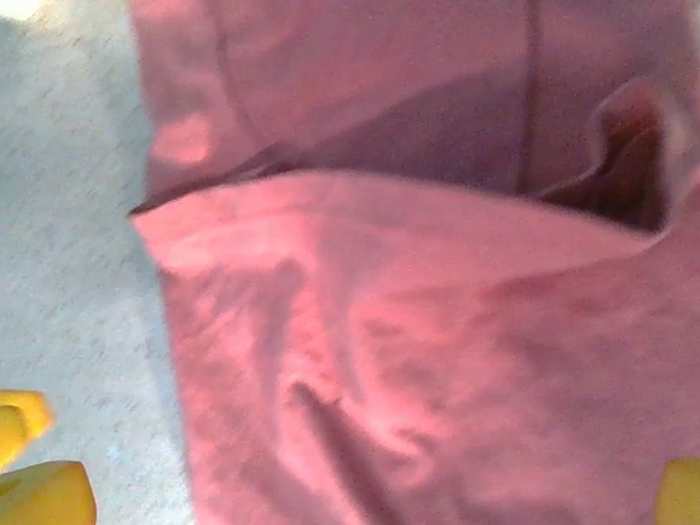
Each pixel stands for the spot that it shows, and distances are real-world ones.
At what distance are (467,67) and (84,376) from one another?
0.306 metres

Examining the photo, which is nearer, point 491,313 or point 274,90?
point 491,313

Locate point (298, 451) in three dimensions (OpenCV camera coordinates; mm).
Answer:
(-23, 85, 252)

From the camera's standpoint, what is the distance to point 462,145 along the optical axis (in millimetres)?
213

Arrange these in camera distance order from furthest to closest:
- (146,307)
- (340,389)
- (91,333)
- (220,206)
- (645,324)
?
1. (91,333)
2. (146,307)
3. (220,206)
4. (340,389)
5. (645,324)

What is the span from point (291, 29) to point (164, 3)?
0.292 ft

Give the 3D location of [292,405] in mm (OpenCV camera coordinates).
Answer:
(-26, 64, 253)

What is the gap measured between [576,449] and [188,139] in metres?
0.220

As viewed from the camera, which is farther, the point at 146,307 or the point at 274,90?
the point at 146,307

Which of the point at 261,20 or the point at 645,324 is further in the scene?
the point at 261,20

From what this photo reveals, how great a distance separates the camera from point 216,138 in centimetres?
27.9

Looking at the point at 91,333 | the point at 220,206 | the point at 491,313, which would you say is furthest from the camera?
the point at 91,333

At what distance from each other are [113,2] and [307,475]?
27.7 centimetres

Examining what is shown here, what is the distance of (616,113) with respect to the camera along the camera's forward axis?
0.163 metres

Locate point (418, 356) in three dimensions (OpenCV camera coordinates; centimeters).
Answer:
(2.6, 3.6, 21.5)

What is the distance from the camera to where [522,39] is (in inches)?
7.88

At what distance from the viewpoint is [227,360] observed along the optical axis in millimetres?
284

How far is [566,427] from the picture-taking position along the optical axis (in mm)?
196

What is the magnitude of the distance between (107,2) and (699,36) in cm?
30.1

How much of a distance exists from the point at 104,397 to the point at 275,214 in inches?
7.84

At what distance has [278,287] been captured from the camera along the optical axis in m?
0.263

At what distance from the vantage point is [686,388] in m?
0.178

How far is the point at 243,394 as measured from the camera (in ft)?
0.907
